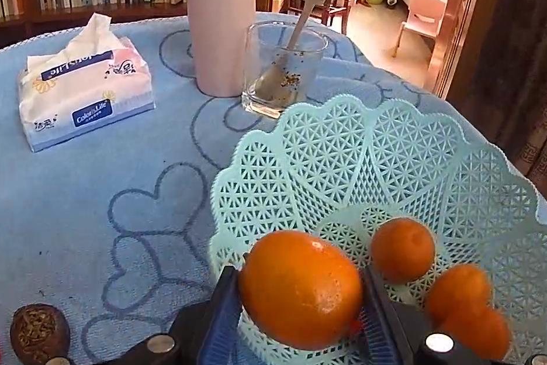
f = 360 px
If the large orange @ (298, 286) is tapped gently on its right side as the camera sees it, so it shifts a bit, are the dark wrinkled fruit @ (38, 326) and the large orange @ (298, 286) further apart or closer together afterwards?
A: further apart
B: closer together
B
Sweeping the dark wrinkled fruit @ (38, 326) away from the large orange @ (298, 286) means moving it which way in the image, right or left?
A: left
B: right
A
